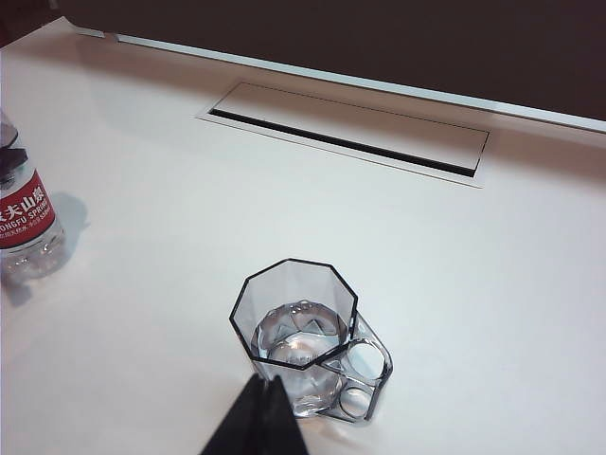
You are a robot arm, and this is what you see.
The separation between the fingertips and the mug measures 254 mm.
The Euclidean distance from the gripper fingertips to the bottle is 383 mm.
